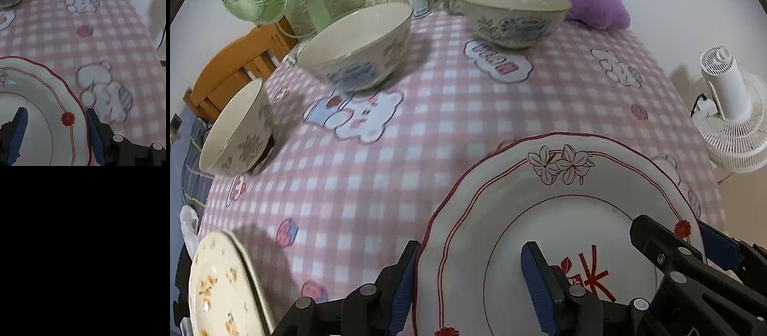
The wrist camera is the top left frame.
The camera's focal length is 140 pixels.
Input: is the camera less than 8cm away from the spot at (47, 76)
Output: no
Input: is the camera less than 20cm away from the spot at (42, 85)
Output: yes
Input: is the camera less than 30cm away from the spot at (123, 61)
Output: yes
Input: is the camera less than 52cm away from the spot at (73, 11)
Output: yes
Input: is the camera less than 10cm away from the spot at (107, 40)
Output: no
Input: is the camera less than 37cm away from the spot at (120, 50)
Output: yes
